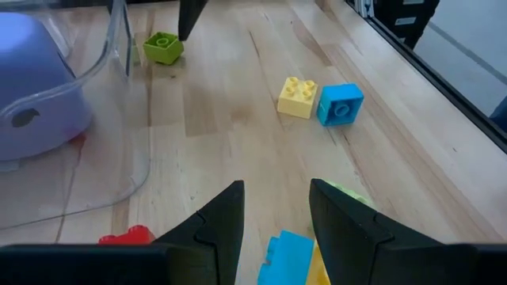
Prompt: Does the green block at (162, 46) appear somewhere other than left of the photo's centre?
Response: no

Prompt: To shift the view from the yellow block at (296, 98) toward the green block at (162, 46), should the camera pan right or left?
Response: left

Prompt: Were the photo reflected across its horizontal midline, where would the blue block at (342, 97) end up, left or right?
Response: right

